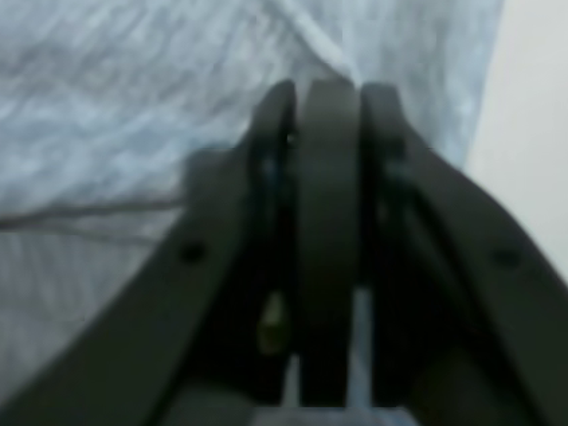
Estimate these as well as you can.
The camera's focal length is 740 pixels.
Determine whether the spot at pixel [187, 167] is positioned at a distance of less than 290 millimeters from the camera.
yes
camera to the spot at pixel [133, 50] distance pls
(in millimeters)
177 millimeters
Give the 3D distance separating the spot at pixel [187, 167] and the spot at pixel [53, 19]. (in millimeters)
48 millimeters
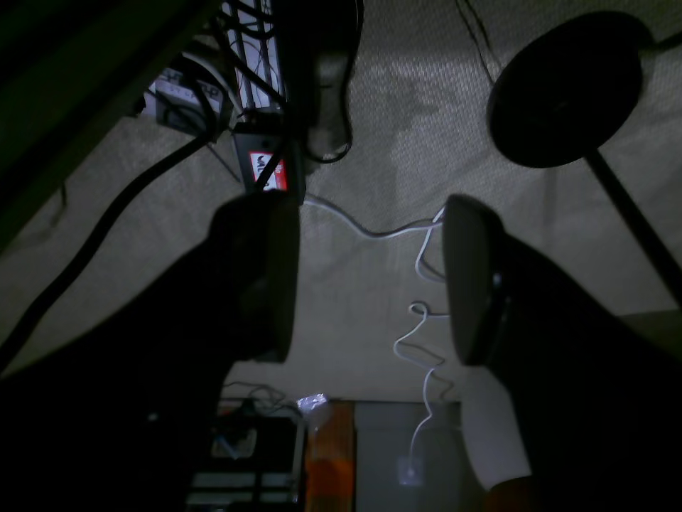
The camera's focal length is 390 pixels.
Determine whether the spot at pixel [536, 28] is positioned at a distance of less than 200 millimeters from the camera.
no
camera to the spot at pixel [597, 198] distance pls
(in millimeters)
718 millimeters
Give the 3D distance separating the spot at pixel [349, 77] and the spot at pixel [293, 91]. (in millimeters)
86 millimeters
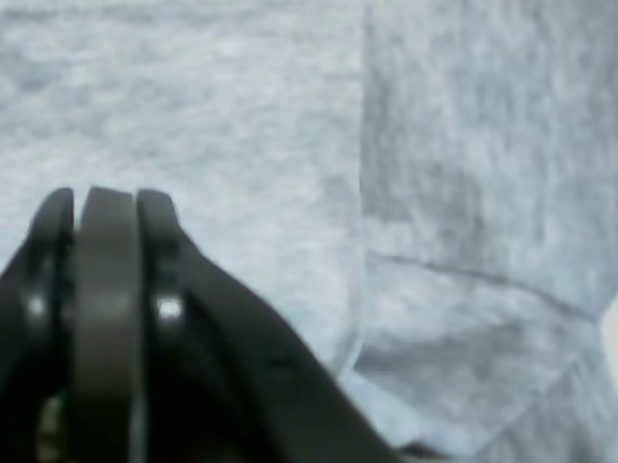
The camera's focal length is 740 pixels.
Determine whether the spot at pixel [245, 119] is positioned at a distance of less than 360 millimeters from the camera.
yes
camera to the spot at pixel [128, 47] distance pls
(in millimeters)
174 millimeters
Give the 3D distance separating the spot at pixel [245, 119] and the spot at pixel [128, 47]. (in millimeters)
32 millimeters
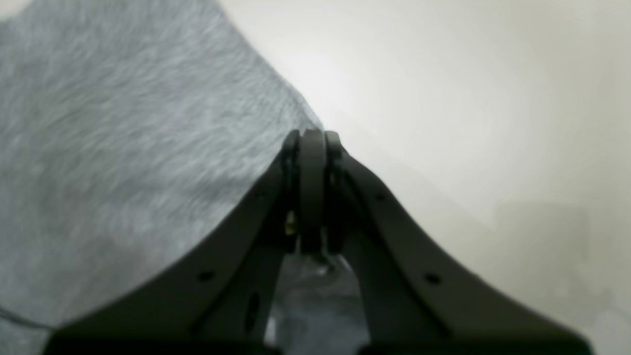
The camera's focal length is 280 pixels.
Determine whether the spot at pixel [160, 181] is positioned at a distance of less than 200 millimeters from the camera.
yes
camera to the spot at pixel [447, 70] distance pls
(in millimeters)
170 millimeters
Give the 3D distance separating the spot at pixel [106, 156] and the spot at pixel [160, 181]. (in millimeters)
33 millimeters
